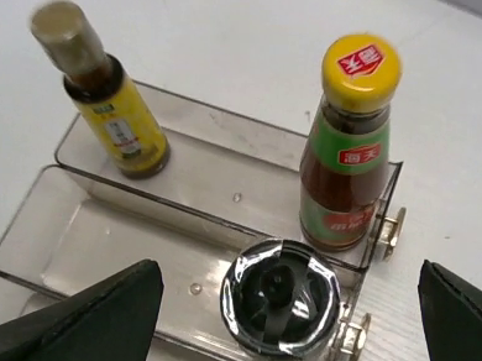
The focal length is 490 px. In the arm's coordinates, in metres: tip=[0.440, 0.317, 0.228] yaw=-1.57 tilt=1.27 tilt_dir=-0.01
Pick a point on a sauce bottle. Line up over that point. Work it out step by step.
Sauce bottle: pixel (346, 151)
Where the gripper would land: (294, 326)
Error right in the picture ≈ 0.025 m
Error up in the picture ≈ 0.078 m
Picture right, in the arm's axes = (cos(yaw), sin(yaw)) = (cos(-1.57), sin(-1.57)) = (0.001, -1.000)
Picture up, in the arm's axes = (-sin(yaw), cos(yaw)) = (1.000, 0.001)
Move = error right × picture right + error up × picture up = 0.025 × (0.001, -1.000) + 0.078 × (1.000, 0.001) = (0.078, -0.025) m
Target = tip + move = (0.440, 0.317) + (0.078, -0.025) = (0.518, 0.292) m
Length of the move = √(0.078² + (-0.025)²) = 0.082 m
Already lined up (within 0.02 m)? 0.082 ≥ 0.02, so no
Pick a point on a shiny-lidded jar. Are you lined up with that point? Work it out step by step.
Shiny-lidded jar: pixel (279, 287)
Where the gripper would land: (294, 326)
Error right in the picture ≈ -0.005 m
Error up in the picture ≈ 0.012 m
Picture right, in the arm's axes = (cos(yaw), sin(yaw)) = (cos(-1.57), sin(-1.57)) = (0.001, -1.000)
Picture up, in the arm's axes = (-sin(yaw), cos(yaw)) = (1.000, 0.001)
Move = error right × picture right + error up × picture up = -0.005 × (0.001, -1.000) + 0.012 × (1.000, 0.001) = (0.012, 0.005) m
Target = tip + move = (0.440, 0.317) + (0.012, 0.005) = (0.452, 0.322) m
Length of the move = √(0.012² + 0.005²) = 0.013 m
Lined up (within 0.02 m)? 0.013 < 0.02, so yes
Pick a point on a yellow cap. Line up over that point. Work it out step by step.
Yellow cap: pixel (362, 69)
Where the gripper would land: (294, 326)
Error right in the picture ≈ 0.028 m
Error up in the picture ≈ 0.091 m
Picture right, in the arm's axes = (cos(yaw), sin(yaw)) = (cos(-1.57), sin(-1.57)) = (0.001, -1.000)
Picture up, in the arm's axes = (-sin(yaw), cos(yaw)) = (1.000, 0.001)
Move = error right × picture right + error up × picture up = 0.028 × (0.001, -1.000) + 0.091 × (1.000, 0.001) = (0.091, -0.028) m
Target = tip + move = (0.440, 0.317) + (0.091, -0.028) = (0.531, 0.289) m
Length of the move = √(0.091² + (-0.028)²) = 0.095 m
Already lined up (within 0.02 m)? 0.095 ≥ 0.02, so no
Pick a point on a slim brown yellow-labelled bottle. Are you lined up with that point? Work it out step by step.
Slim brown yellow-labelled bottle: pixel (99, 85)
Where the gripper would land: (294, 326)
Error right in the picture ≈ -0.116 m
Error up in the picture ≈ 0.138 m
Picture right, in the arm's axes = (cos(yaw), sin(yaw)) = (cos(-1.57), sin(-1.57)) = (0.001, -1.000)
Picture up, in the arm's axes = (-sin(yaw), cos(yaw)) = (1.000, 0.001)
Move = error right × picture right + error up × picture up = -0.116 × (0.001, -1.000) + 0.138 × (1.000, 0.001) = (0.138, 0.116) m
Target = tip + move = (0.440, 0.317) + (0.138, 0.116) = (0.578, 0.433) m
Length of the move = √(0.138² + 0.116²) = 0.180 m
Lined up (within 0.02 m)? 0.180 ≥ 0.02, so no
